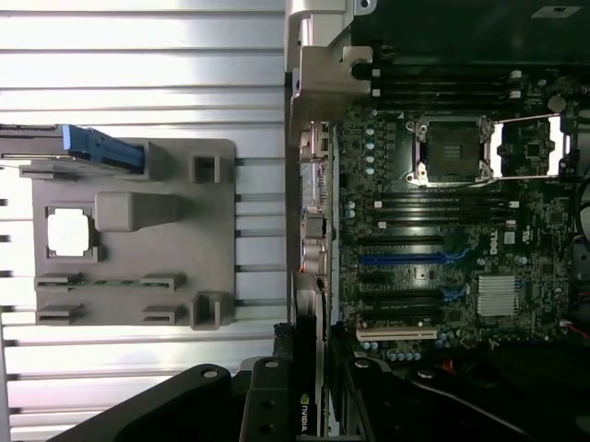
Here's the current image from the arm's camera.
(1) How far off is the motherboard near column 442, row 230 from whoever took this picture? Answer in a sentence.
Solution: The distance between the lens and the motherboard near column 442, row 230 is 395 mm.
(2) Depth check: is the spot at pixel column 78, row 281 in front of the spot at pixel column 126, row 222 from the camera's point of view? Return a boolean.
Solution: False
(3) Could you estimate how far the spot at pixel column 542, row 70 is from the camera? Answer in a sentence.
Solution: From the lens, the spot at pixel column 542, row 70 is about 387 mm away.
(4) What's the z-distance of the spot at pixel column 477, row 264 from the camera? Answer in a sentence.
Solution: As far as I can tell, the spot at pixel column 477, row 264 is 399 mm from the camera.
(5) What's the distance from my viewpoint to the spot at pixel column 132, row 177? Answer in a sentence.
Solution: The spot at pixel column 132, row 177 lies at roughly 359 mm from the camera.
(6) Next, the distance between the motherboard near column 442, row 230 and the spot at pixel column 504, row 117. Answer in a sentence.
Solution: A string stretched from the motherboard near column 442, row 230 to the spot at pixel column 504, row 117 would measure 139 mm.
